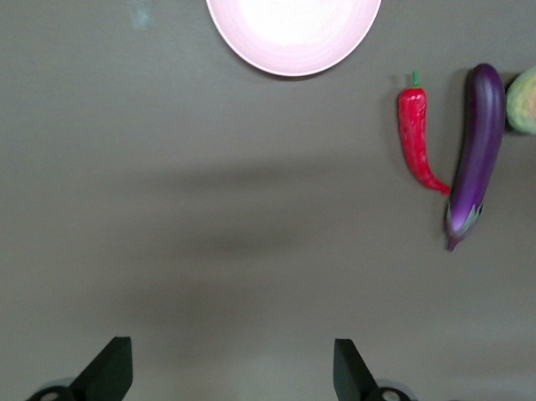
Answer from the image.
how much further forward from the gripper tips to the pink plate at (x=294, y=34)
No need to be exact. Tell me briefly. 26 centimeters along the approach axis.
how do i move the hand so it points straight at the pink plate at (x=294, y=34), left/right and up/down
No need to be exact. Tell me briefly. Just 6 centimeters to the right and 25 centimeters up.
